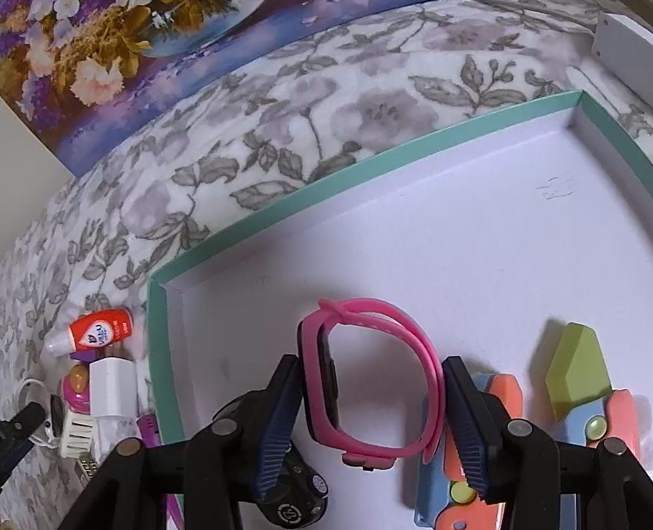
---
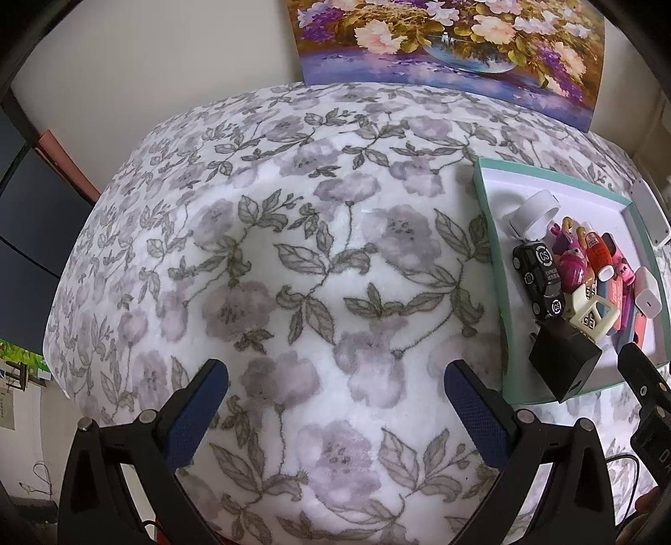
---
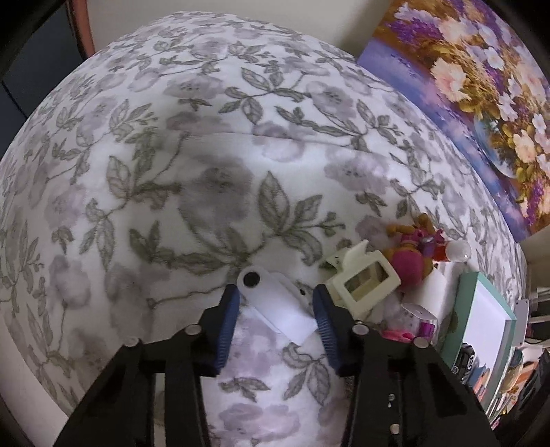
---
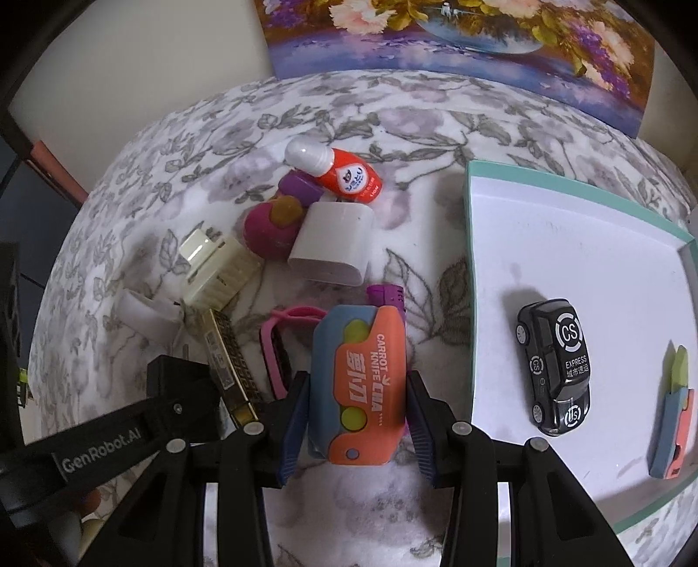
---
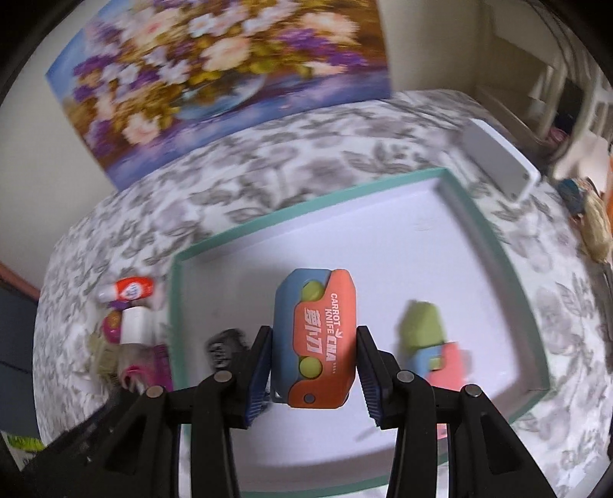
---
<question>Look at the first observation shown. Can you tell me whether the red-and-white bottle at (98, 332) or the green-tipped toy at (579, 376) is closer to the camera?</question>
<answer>the green-tipped toy</answer>
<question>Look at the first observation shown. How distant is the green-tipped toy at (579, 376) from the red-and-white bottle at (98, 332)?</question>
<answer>I'd say 0.291 meters.</answer>
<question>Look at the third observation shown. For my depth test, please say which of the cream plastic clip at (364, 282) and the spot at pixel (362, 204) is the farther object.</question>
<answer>I'd go with the spot at pixel (362, 204).</answer>
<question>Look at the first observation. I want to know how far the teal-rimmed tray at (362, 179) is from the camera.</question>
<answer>Close to 0.174 meters.</answer>
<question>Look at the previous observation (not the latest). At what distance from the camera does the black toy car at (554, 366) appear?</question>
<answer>I'd say 0.097 meters.</answer>
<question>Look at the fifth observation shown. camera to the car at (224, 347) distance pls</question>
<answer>That's 0.164 meters.</answer>
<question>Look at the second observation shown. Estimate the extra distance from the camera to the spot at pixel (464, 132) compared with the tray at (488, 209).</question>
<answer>Around 0.071 meters deeper.</answer>
